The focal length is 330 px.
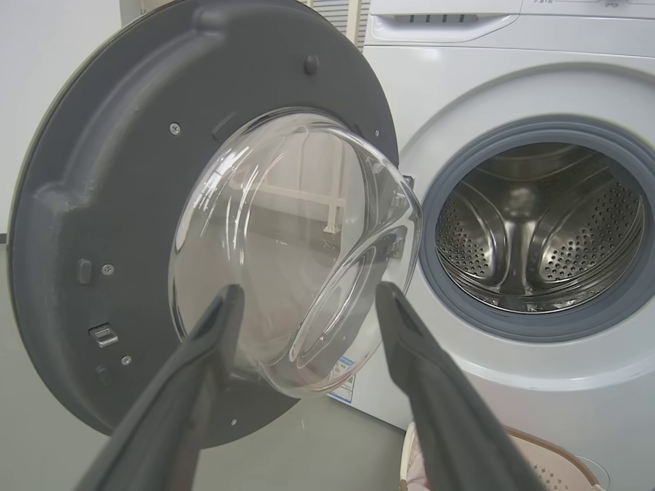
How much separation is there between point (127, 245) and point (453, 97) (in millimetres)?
463

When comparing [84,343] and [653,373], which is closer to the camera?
[84,343]

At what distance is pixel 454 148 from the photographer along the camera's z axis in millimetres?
520

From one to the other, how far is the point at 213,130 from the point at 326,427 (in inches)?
26.56

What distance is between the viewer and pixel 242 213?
0.887 feet

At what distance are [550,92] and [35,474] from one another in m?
0.994

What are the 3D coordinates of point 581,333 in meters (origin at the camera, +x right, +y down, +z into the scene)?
(0.390, 0.136, 0.512)

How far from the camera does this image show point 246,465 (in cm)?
60.4

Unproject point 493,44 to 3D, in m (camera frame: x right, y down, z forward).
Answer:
(0.219, -0.265, 0.452)

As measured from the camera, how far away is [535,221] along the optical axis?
818 mm

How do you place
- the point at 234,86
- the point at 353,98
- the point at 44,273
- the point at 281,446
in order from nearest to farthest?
the point at 44,273 < the point at 234,86 < the point at 353,98 < the point at 281,446

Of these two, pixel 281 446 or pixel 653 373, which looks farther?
pixel 281 446

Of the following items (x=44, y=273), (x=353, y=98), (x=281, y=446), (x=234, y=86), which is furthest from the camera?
(x=281, y=446)

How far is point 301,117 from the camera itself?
1.030 feet

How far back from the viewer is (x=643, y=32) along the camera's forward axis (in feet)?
1.265

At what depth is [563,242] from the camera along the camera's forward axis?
2.600 feet

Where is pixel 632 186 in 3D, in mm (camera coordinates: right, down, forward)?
(419, -81, 465)

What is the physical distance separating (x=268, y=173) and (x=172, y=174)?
8.0cm

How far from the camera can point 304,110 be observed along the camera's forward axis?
0.318 metres

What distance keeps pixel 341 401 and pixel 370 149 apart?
0.597 m

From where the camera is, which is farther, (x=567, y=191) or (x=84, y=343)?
(x=567, y=191)

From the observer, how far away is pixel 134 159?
0.210 metres

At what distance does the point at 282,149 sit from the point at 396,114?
0.298 metres
